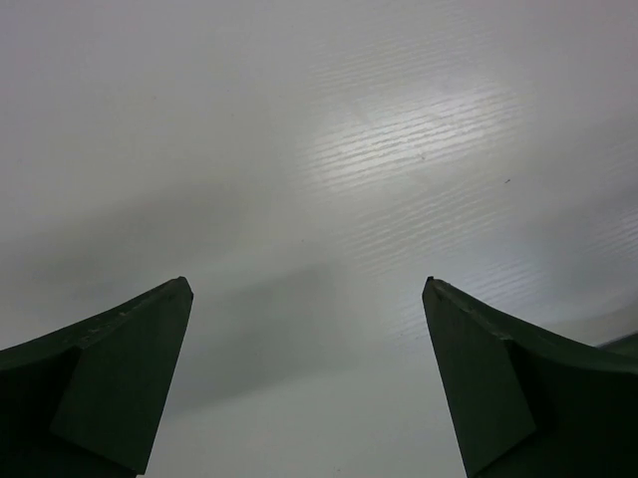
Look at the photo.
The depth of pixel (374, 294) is 25.4 centimetres.
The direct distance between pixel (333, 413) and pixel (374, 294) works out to 8.5 centimetres.
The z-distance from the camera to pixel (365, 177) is 24.4 centimetres.
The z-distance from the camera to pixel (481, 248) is 26.0 centimetres.
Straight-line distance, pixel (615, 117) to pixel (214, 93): 26.2 centimetres.
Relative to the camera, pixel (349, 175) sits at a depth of 24.2 centimetres.
